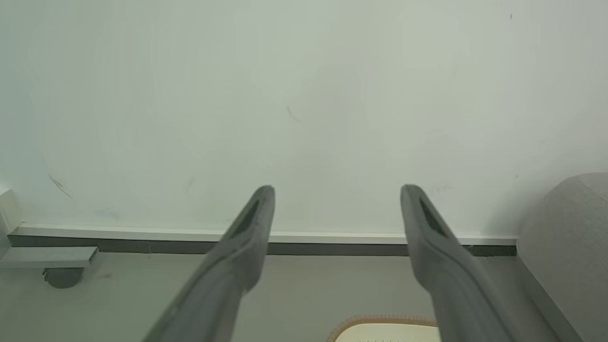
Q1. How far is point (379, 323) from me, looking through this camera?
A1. 0.467 m

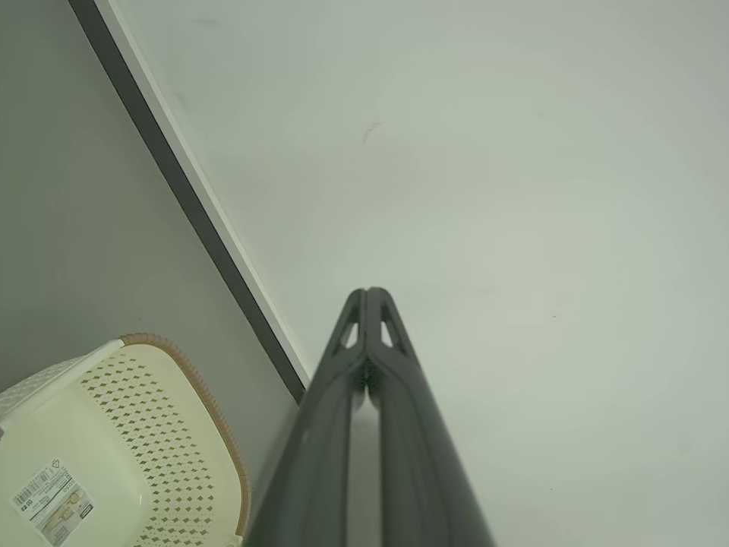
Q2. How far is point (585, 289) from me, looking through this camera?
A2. 0.624 m

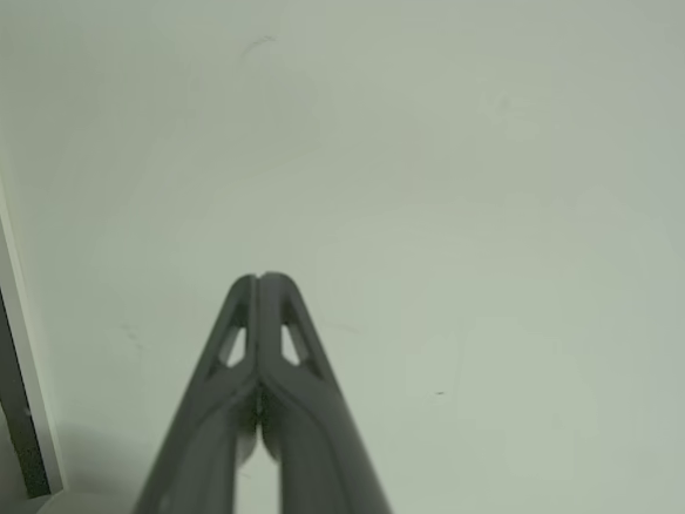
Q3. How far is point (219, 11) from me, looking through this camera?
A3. 0.486 m

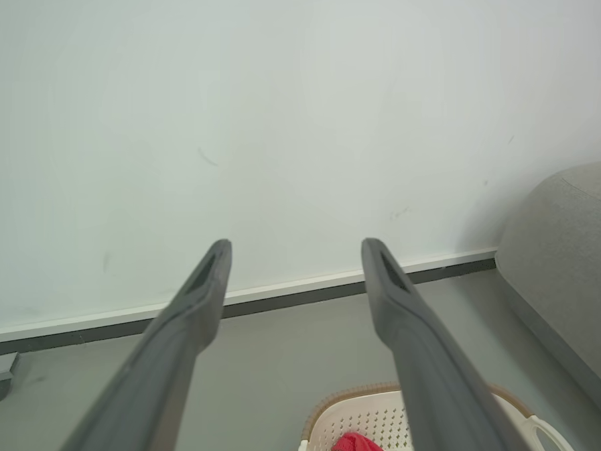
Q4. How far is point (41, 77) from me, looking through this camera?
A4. 0.393 m

